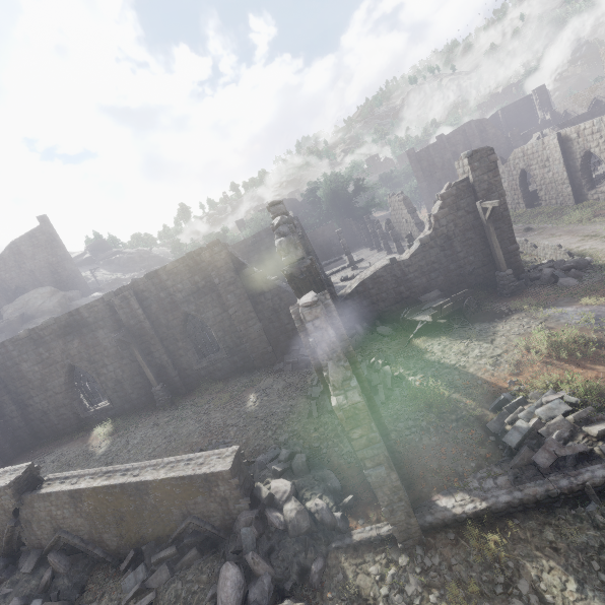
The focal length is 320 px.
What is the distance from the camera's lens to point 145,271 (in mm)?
55411

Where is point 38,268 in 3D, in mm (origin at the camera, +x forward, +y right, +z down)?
(45711, -37832, -4909)

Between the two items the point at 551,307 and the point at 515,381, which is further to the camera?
the point at 551,307

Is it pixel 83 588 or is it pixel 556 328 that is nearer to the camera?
pixel 83 588

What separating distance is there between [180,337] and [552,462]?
54.2 ft

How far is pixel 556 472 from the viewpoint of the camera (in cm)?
752

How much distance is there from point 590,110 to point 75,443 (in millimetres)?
59023

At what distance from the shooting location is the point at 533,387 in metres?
9.54

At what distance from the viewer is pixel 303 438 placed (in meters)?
11.4

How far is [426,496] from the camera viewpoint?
827 cm

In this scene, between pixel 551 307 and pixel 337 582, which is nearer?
pixel 337 582

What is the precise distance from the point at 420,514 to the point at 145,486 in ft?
23.2

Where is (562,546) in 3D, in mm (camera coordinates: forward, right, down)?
(6615, 5125, 4801)

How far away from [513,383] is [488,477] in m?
3.32

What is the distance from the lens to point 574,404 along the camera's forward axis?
341 inches

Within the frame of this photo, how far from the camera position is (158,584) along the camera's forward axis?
8596 millimetres

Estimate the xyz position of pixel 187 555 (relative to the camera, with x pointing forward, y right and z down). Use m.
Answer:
(8.80, -3.08, 6.75)

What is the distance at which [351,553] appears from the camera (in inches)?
307

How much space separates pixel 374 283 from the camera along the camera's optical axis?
1761 centimetres

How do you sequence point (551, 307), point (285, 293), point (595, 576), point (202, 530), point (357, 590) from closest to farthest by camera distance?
point (595, 576) → point (357, 590) → point (202, 530) → point (551, 307) → point (285, 293)

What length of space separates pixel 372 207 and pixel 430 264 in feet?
99.5

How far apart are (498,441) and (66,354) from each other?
20907 mm

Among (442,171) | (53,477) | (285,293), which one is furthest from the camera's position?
(442,171)
